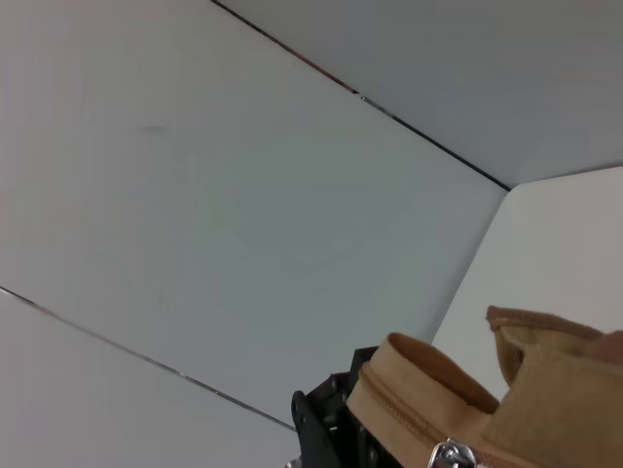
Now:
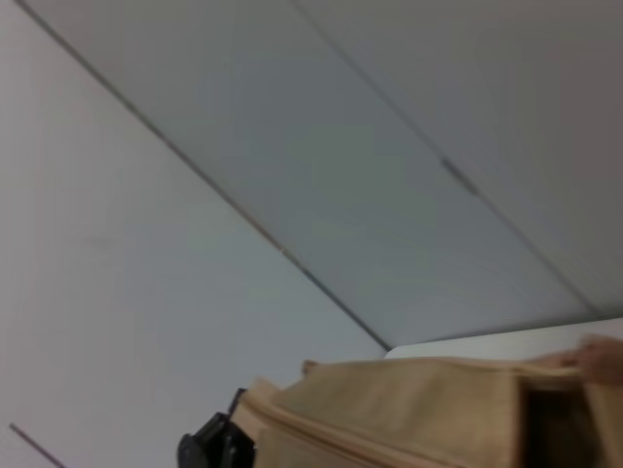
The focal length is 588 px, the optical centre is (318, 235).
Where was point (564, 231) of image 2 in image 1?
out of view
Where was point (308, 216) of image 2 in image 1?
[390, 51]
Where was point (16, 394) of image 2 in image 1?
[111, 316]
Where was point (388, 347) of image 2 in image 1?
[507, 187]
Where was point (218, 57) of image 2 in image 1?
out of view
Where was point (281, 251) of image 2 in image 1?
[359, 99]
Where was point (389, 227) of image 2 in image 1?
[510, 45]
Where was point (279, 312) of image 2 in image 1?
[371, 173]
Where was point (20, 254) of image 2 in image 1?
[69, 167]
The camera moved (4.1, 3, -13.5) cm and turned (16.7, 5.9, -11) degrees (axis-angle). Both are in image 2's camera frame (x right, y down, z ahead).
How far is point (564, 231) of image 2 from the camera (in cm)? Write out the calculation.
Same point in image 1: out of view, so can't triangulate
Estimated depth ≈ 51.8 cm
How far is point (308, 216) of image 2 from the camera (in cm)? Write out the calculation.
Same point in image 1: (390, 51)
Lens distortion: small
Without the rotation = (390, 51) rotated by (-16.7, -5.9, 11) degrees = (343, 238)
Parallax in x = 343 − 308 = 35 px
Pixels from centre = 343 − 318 = 25 px
Depth = (focal length × move right − pixels from centre × move ahead) ÷ parallax = (588 × 4.1 − 25 × (-13.5)) ÷ 35 = (2410.8 − (-337.5)) ÷ 35 = 2748.3 ÷ 35 = 78.5 cm
